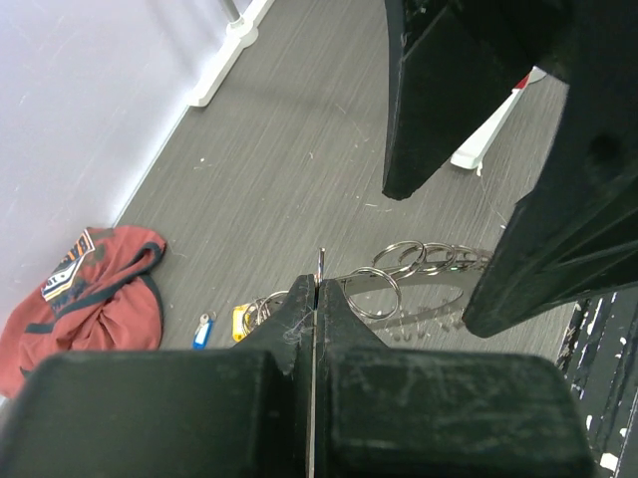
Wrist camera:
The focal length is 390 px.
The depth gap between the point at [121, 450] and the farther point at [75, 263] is 0.594 m.
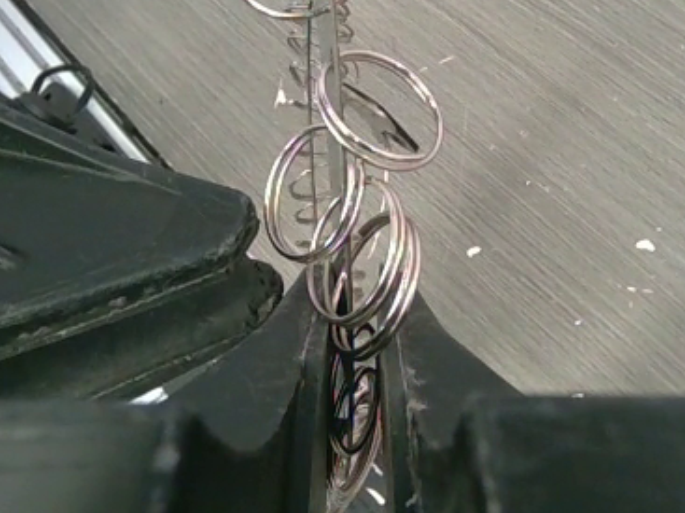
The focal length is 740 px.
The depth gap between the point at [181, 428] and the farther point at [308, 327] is 0.068 m.
